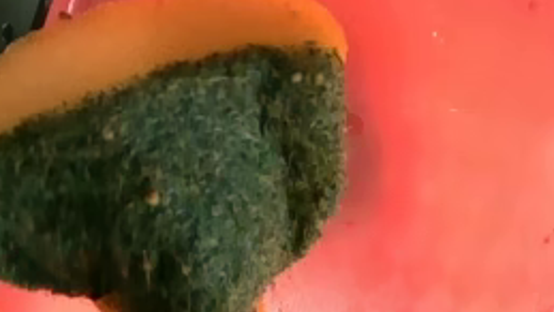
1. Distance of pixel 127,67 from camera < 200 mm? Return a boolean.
True
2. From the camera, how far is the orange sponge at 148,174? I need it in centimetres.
Along the camera's viewing axis, the orange sponge at 148,174 is 7.4 cm out.
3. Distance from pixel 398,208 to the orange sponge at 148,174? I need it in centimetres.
As the crow flies, the orange sponge at 148,174 to pixel 398,208 is 11.7 cm.
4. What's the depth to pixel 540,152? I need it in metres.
Pixel 540,152 sits 0.199 m from the camera.
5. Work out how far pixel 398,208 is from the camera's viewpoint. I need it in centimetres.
From the viewpoint of this photo, pixel 398,208 is 18.2 cm away.
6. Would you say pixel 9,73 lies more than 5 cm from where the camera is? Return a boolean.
True
